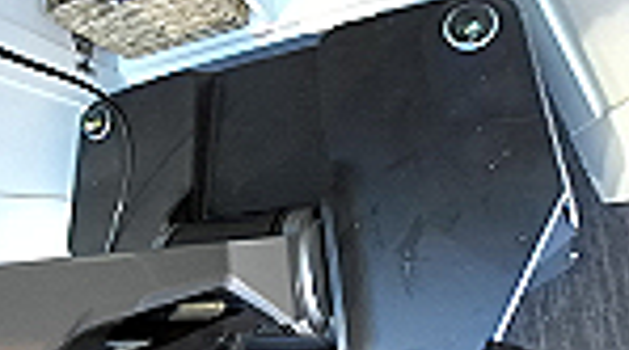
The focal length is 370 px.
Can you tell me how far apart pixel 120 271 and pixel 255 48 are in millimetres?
642

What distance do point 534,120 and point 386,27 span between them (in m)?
0.195

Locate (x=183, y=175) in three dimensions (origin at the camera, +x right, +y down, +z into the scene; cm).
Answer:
(-17.8, 0.0, 49.4)

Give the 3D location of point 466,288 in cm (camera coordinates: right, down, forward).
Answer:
(14.6, 11.0, 35.8)

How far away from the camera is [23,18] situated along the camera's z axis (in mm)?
619

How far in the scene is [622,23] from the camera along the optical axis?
37.0 cm

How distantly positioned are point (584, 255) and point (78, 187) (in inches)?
31.50

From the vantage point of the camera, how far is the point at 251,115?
1.723 ft

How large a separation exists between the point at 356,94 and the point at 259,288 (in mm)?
263

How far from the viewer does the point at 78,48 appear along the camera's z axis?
705mm

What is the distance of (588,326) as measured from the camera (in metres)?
0.580

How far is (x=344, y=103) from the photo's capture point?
0.445m

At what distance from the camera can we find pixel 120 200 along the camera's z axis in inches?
20.47

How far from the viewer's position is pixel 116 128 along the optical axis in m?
0.552

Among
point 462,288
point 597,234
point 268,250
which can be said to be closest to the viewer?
point 268,250

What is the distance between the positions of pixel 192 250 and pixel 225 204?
0.274 meters

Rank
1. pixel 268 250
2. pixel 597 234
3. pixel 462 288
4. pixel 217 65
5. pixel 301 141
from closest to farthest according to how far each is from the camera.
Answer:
pixel 268 250 → pixel 462 288 → pixel 301 141 → pixel 597 234 → pixel 217 65

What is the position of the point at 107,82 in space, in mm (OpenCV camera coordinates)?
(-440, -198, 766)

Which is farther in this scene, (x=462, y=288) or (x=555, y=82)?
(x=555, y=82)

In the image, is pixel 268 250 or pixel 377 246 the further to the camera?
pixel 377 246

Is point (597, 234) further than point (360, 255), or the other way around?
point (597, 234)

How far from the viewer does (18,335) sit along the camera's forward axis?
12.6 centimetres

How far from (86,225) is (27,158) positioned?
0.185m
